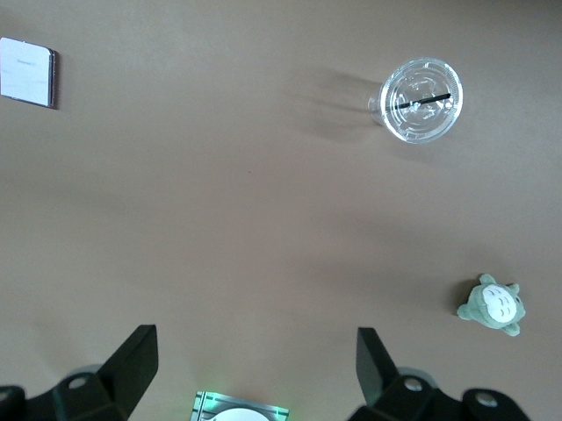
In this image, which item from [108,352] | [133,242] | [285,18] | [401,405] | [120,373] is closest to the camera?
[401,405]

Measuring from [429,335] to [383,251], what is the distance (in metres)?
0.207

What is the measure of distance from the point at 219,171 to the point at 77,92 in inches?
10.03

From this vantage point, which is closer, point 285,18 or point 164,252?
point 285,18

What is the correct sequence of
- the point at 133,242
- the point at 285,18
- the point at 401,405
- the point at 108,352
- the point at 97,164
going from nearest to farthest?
1. the point at 401,405
2. the point at 285,18
3. the point at 97,164
4. the point at 133,242
5. the point at 108,352

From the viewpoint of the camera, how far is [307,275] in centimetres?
62.3

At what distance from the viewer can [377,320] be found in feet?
2.129

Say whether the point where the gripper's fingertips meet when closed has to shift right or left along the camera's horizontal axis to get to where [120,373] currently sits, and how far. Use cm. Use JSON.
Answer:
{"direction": "left", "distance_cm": 4.5}

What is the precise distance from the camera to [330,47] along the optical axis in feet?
1.694

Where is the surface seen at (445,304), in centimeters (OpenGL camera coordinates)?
(30.7, -17.6, -63.9)

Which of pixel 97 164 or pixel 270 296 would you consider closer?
pixel 97 164

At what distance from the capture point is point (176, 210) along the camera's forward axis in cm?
59.0

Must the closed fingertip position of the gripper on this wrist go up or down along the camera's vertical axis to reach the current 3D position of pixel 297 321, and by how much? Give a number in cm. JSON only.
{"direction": "down", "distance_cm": 15.0}

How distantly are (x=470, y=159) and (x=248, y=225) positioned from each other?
1.283 feet

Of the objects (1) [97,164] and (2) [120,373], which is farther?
(1) [97,164]

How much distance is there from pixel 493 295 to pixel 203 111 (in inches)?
22.61

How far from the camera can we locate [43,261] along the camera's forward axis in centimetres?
61.7

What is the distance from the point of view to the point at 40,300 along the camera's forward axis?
639mm

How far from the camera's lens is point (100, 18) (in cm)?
50.6

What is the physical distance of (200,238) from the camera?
603 millimetres

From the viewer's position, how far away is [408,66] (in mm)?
394

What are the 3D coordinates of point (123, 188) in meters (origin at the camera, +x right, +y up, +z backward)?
(-0.273, 0.041, -0.579)

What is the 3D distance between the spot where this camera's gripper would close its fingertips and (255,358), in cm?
56.2

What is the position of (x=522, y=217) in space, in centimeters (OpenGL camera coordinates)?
(42.1, -1.1, -59.1)

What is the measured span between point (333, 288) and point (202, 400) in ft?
1.207

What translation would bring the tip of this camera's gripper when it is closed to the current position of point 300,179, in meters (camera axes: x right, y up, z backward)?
(0.040, 0.115, -0.410)

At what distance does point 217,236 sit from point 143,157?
18.2 centimetres
